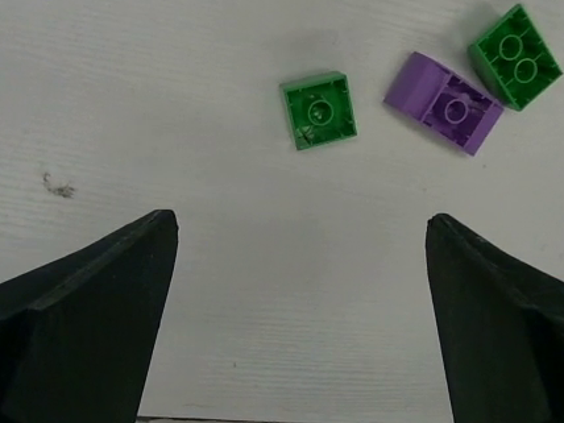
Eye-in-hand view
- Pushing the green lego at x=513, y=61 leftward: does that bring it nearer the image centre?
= yes
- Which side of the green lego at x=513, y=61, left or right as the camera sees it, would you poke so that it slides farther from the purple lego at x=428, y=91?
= left
